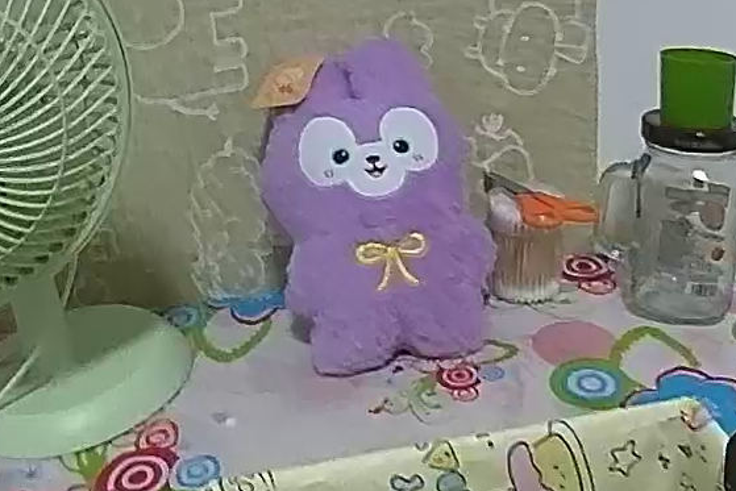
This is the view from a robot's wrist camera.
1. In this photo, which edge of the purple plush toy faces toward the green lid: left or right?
Right
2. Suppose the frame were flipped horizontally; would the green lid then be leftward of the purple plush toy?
Yes
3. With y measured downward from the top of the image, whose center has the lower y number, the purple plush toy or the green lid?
The green lid
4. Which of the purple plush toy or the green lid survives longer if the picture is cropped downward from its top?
The purple plush toy
